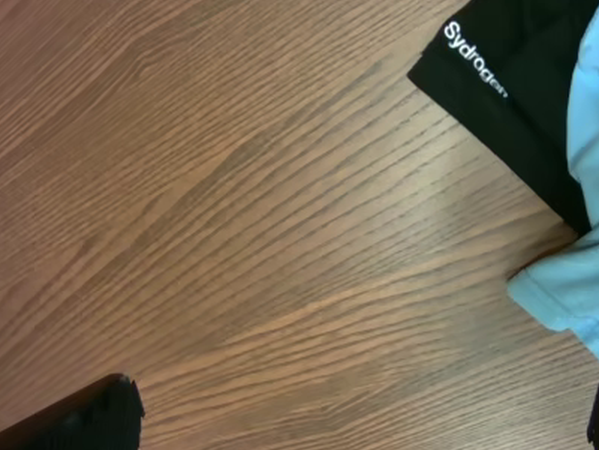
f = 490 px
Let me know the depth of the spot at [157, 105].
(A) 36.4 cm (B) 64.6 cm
(A)
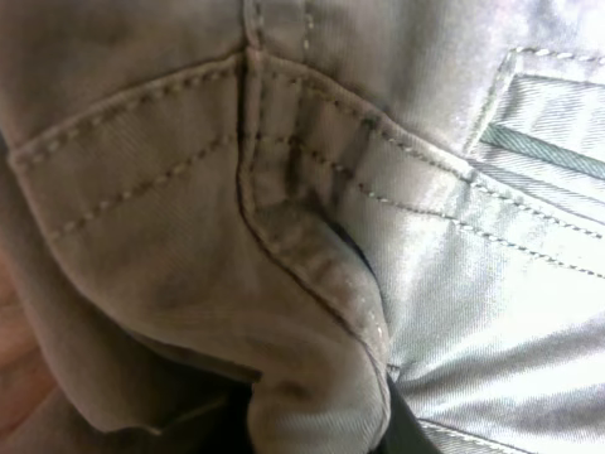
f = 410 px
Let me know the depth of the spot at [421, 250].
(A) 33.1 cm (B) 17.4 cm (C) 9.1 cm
(C)
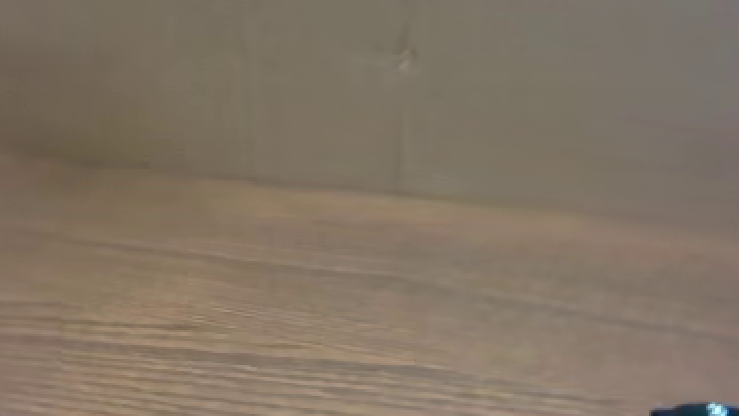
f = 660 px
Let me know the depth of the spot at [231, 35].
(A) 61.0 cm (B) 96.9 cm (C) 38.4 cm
(A)
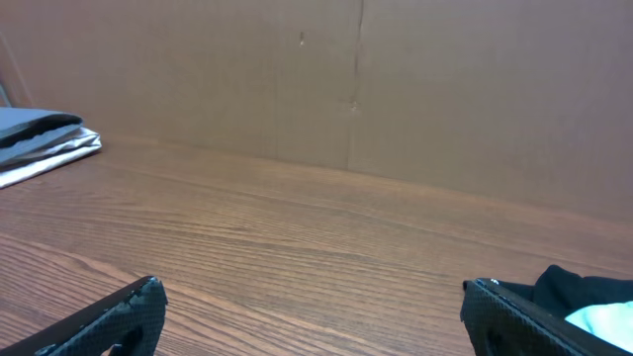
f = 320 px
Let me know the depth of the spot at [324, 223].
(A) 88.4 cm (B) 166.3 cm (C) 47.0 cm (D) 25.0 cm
(C)
